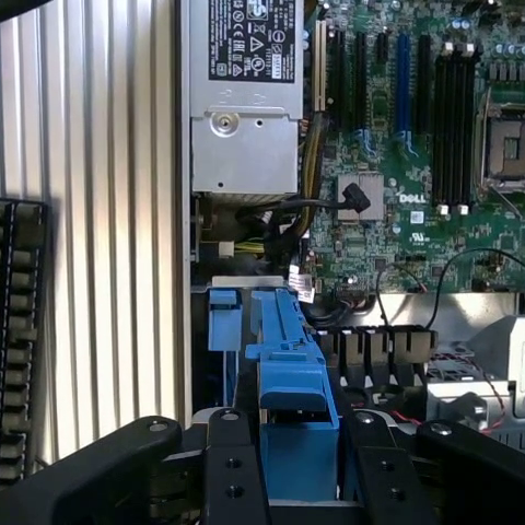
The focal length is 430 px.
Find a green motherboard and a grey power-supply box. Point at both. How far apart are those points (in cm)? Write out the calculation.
Green motherboard: at (413, 230), depth ≈ 42.3 cm
Grey power-supply box: at (246, 43), depth ≈ 24.7 cm
Difference in the image plane ≈ 18.6 cm
Depth difference = 42.3 - 24.7 = 17.6 cm
Distance = √(difference in the image plane² + depth difference²) = √(18.6² + 17.6²) = 25.6 cm
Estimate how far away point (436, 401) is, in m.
0.351
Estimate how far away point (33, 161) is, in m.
0.403
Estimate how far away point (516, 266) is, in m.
0.435
